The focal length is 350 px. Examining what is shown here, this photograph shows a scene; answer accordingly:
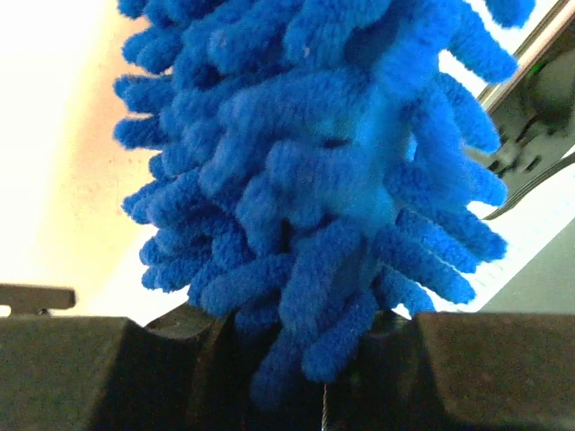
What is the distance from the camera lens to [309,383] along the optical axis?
0.260 feet

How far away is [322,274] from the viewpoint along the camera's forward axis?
73 millimetres

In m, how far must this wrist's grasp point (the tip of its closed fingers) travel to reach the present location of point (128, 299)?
0.290

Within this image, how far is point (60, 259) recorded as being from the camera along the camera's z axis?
37.1cm

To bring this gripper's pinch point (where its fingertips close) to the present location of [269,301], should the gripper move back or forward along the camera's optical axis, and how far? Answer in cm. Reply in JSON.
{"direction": "back", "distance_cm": 6.6}

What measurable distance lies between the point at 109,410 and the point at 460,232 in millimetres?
77

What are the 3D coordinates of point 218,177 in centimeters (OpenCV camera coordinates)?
(-1.5, -0.8, 7.8)

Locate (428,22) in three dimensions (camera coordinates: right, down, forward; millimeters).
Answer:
(26, -36, 66)

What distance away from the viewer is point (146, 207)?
3.80 inches

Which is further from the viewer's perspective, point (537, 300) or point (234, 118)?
point (537, 300)

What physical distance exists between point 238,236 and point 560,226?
0.337 meters

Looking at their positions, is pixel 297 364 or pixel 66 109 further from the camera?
pixel 66 109

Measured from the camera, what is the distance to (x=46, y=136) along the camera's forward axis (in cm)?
34.1

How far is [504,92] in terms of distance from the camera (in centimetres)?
28.5

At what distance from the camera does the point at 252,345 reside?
8.7cm

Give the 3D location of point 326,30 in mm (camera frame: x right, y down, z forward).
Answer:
(7, -35, 66)

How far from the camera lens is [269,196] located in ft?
0.246

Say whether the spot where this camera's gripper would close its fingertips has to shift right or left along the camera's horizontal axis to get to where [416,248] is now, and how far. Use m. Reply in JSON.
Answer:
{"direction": "right", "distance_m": 0.032}

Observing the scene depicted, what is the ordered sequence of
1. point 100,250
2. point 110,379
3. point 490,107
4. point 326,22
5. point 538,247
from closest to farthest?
1. point 110,379
2. point 326,22
3. point 490,107
4. point 538,247
5. point 100,250

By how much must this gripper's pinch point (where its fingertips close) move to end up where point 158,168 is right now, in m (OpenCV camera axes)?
(-0.036, -0.032, -0.046)

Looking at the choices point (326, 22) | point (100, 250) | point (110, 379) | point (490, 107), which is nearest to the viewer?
point (110, 379)

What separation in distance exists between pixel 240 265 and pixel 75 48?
13.31 inches

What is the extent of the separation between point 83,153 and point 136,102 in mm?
291

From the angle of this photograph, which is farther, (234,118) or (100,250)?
(100,250)

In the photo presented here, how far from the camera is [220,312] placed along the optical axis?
83 mm

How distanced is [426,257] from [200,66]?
70mm

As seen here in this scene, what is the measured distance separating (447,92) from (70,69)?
0.355 metres
